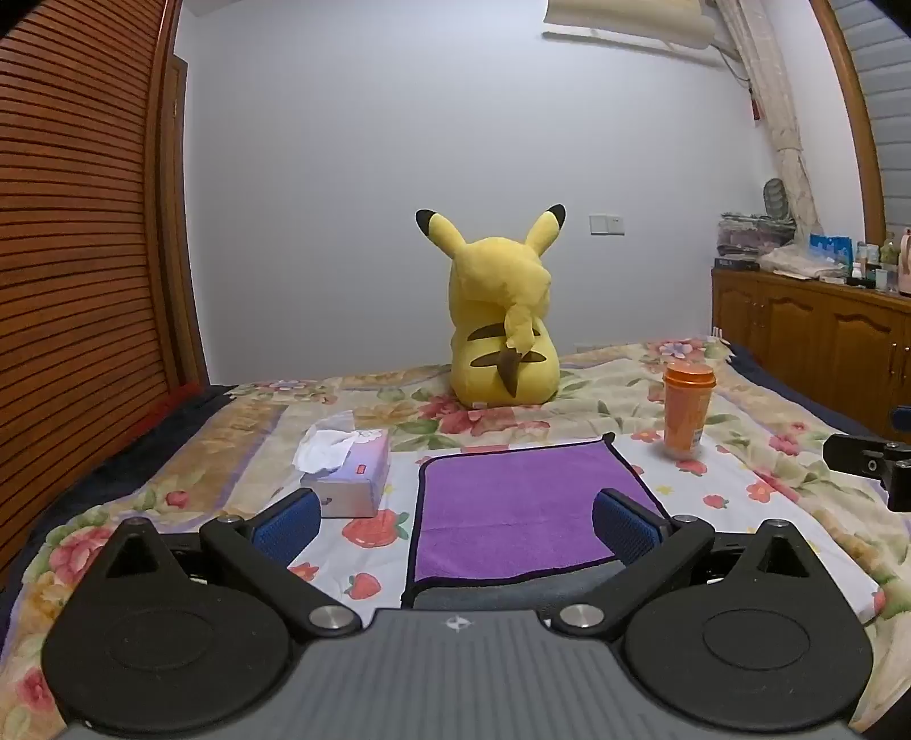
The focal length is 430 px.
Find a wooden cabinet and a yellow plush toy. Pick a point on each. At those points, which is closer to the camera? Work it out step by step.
Wooden cabinet: at (815, 336), depth ≈ 114.7 cm
Yellow plush toy: at (501, 319), depth ≈ 84.7 cm
Comparison: 84.7 < 114.7
Answer: yellow plush toy
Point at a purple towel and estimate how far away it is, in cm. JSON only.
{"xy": [513, 507], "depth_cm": 49.3}
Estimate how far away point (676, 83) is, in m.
1.502
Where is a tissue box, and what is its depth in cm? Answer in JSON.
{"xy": [348, 473], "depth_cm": 48.7}
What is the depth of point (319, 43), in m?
1.384
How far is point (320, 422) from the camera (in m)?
0.560
